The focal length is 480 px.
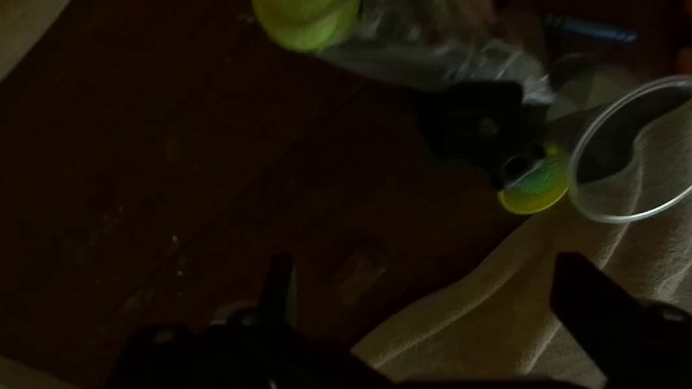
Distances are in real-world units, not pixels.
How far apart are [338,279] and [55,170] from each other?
24.9 cm

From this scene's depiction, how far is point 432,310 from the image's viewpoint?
47.8 cm

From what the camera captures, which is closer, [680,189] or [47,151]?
[47,151]

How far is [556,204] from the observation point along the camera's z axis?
0.43 m

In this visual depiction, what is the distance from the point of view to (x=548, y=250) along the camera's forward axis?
45.2cm

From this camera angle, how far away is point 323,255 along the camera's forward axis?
0.44 m

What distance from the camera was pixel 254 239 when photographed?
0.42m

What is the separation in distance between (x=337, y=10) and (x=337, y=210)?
0.19 meters

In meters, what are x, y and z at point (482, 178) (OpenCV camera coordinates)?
(0.117, -0.013, 0.414)

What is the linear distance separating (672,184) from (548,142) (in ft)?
0.46

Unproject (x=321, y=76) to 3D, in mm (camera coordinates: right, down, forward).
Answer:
(-18, -85, 349)

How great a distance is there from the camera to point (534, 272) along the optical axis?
46.4 centimetres

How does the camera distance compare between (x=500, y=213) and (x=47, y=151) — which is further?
(x=500, y=213)

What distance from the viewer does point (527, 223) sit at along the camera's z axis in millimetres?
445

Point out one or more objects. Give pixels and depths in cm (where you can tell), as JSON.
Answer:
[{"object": "small yellow-green cup", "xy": [533, 194], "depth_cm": 38.5}, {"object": "black clamp", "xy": [471, 121], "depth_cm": 29.8}, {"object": "yellow-green ball", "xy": [307, 7], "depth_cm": 26.3}, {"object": "clear plastic bowl", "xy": [647, 214]}, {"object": "clear plastic bag", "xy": [431, 53]}]

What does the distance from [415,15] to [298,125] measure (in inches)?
4.87

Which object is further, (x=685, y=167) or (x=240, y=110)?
(x=685, y=167)

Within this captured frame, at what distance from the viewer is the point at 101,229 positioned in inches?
15.65
